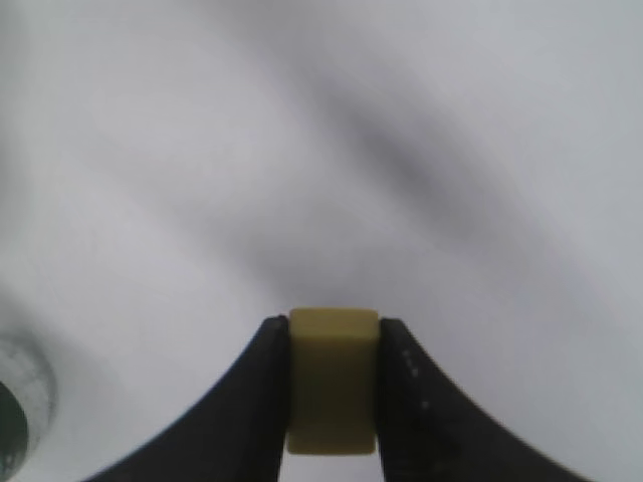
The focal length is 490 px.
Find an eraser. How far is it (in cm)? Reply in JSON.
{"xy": [332, 380], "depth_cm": 10.9}
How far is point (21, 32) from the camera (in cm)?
18.2
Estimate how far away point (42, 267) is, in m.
0.20
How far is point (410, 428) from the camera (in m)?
0.08
